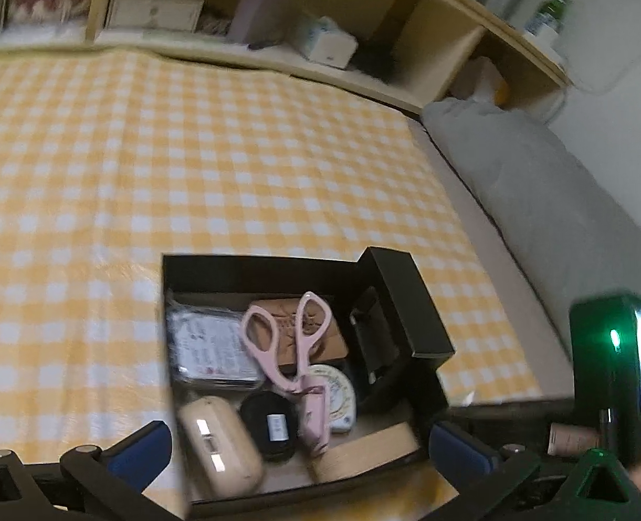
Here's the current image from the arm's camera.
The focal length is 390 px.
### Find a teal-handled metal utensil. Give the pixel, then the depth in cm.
There isn't a teal-handled metal utensil in this view.

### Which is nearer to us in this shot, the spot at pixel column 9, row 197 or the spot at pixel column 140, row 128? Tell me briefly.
That would be the spot at pixel column 9, row 197.

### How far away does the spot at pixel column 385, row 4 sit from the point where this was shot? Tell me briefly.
Maybe 82.7 cm.

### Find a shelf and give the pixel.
column 266, row 57

